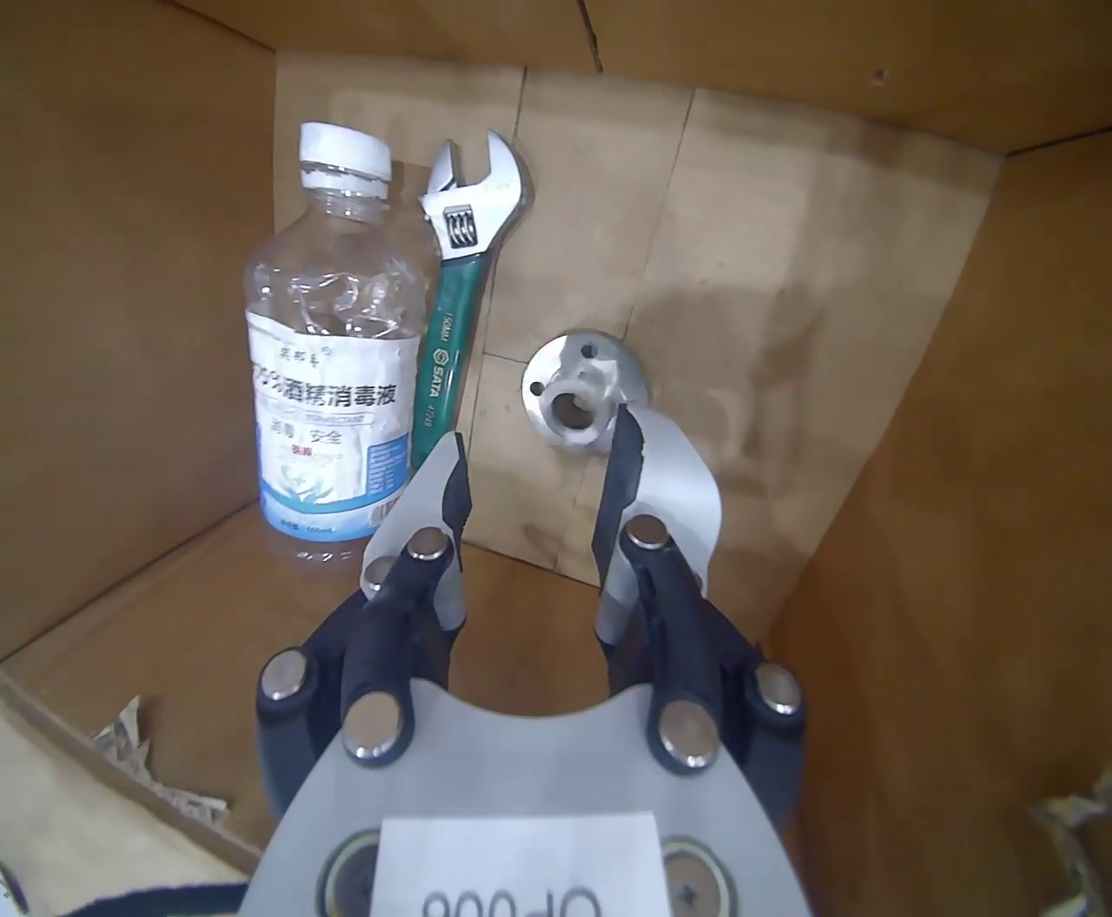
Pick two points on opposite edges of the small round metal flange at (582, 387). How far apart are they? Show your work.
Real size ≈ 5.4 cm
Edges: (544, 436), (620, 341)
Size in pixels = √((620 - 544)² + (436 - 341)²) = 122 px
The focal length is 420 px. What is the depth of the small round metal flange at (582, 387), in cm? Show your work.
Depth = focal length × real size / size in pixels = 420 × 5.4 / 122 = 18.6 cm
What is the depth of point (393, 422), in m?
0.174
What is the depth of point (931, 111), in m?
0.104
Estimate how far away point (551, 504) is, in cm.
21.6
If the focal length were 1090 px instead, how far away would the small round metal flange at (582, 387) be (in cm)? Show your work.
Depth = focal length × real size / size in pixels = 1090 × 5.4 / 122 = 48.2 cm
